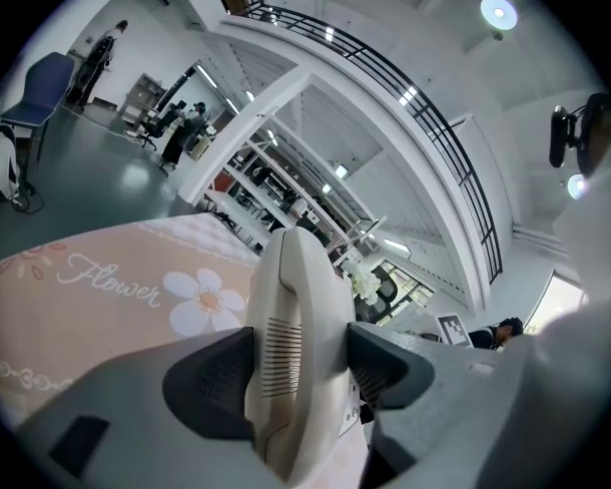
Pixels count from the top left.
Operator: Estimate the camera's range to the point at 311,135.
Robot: 3.42 meters
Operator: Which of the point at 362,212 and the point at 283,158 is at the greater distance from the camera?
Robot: The point at 283,158
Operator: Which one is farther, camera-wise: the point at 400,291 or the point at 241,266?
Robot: The point at 400,291
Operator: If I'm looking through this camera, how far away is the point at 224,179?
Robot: 2.00 meters
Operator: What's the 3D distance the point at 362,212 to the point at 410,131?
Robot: 1.19 meters
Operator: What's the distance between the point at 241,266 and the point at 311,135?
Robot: 4.14 meters
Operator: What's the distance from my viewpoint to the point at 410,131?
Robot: 1.36 meters
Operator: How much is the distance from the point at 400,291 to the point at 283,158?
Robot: 6.47 meters
